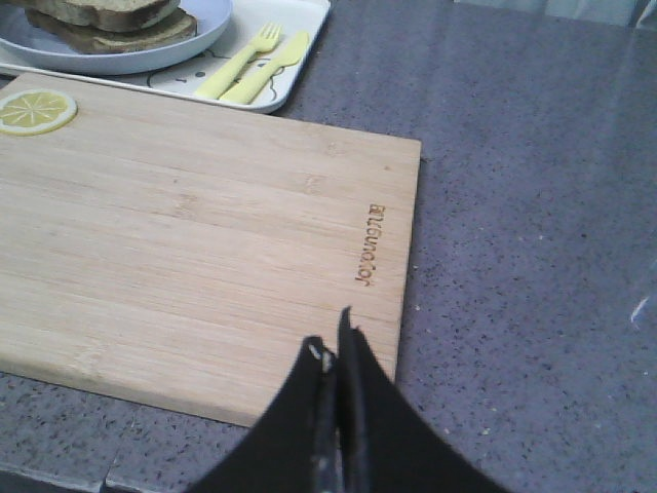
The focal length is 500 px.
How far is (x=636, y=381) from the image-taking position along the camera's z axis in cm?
27.3

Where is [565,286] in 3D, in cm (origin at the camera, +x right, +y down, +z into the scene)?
(15.0, 3.2, 31.9)

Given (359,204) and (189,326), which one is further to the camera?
(359,204)

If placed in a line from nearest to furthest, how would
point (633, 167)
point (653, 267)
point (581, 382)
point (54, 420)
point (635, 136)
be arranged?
point (54, 420) → point (581, 382) → point (653, 267) → point (633, 167) → point (635, 136)

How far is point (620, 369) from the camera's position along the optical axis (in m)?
0.278

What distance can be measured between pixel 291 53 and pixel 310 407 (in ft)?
1.536

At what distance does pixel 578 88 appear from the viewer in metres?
0.513

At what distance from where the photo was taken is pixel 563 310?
11.98 inches

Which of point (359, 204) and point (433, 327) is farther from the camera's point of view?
point (359, 204)

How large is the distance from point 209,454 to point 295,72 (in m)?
0.340

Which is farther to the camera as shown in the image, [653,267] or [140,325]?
[653,267]

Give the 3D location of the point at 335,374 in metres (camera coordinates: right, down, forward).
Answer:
(0.002, 0.026, 0.095)

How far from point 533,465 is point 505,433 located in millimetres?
17

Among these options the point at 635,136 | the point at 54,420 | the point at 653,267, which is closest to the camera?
the point at 54,420

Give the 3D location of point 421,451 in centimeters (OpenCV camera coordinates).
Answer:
(1.3, 3.0, 7.0)

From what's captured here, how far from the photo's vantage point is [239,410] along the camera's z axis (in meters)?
0.230

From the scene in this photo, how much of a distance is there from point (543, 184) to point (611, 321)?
129 millimetres

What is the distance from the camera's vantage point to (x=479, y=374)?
26.9 cm

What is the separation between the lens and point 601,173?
0.409m

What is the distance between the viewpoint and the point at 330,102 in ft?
1.498

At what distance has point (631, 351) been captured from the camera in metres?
0.287

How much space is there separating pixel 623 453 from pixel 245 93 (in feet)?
1.197
